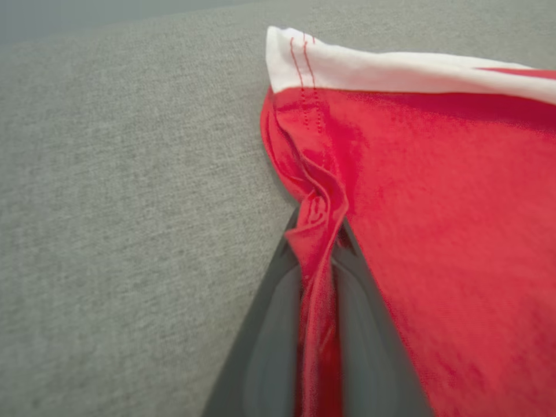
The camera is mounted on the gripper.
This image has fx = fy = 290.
Pixel 121,51 or the hem located at 314,220: which one is nearer the camera? Answer: It looks like the hem located at 314,220 is nearer.
Pixel 198,131 or pixel 81,324: which one is nearer the camera? Answer: It looks like pixel 81,324 is nearer.
Pixel 546,35 or pixel 141,84: which one is nearer the camera? Answer: It looks like pixel 141,84 is nearer.
Depth estimate for pixel 94,284, please. Round it. Answer: It's 9 centimetres away.
Find the depth of pixel 183,366. Round it. Answer: 8 centimetres from the camera.
